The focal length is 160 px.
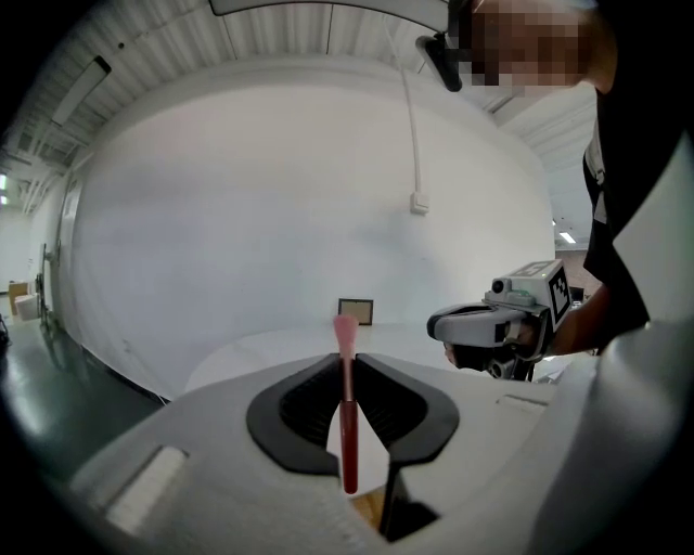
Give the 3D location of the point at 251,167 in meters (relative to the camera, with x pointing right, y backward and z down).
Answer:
(-0.460, -0.630, -0.512)

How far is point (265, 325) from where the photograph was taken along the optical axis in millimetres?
652

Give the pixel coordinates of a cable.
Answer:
(413,131)

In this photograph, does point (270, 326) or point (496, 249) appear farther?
point (496, 249)

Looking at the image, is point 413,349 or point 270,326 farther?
point 270,326

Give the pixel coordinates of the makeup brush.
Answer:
[347,417]

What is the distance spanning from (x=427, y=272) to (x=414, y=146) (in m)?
0.723

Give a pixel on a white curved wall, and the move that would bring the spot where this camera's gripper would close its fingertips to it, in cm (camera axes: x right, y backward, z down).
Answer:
(272, 218), offset (-33.3, -54.4, -29.9)

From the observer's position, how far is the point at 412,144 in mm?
755

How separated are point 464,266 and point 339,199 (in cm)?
76.4

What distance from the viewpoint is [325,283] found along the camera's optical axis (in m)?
0.692

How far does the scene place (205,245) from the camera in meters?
0.610

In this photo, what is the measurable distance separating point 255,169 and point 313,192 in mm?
315

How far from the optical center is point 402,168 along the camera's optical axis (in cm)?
74.6

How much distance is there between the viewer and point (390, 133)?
2.407 feet

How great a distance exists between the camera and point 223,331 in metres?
0.626

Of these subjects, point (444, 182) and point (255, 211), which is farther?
point (444, 182)

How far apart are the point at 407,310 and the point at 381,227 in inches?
16.34

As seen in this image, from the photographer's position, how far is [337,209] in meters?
0.697

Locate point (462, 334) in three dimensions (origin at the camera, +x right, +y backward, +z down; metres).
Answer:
(0.111, -0.134, 0.058)
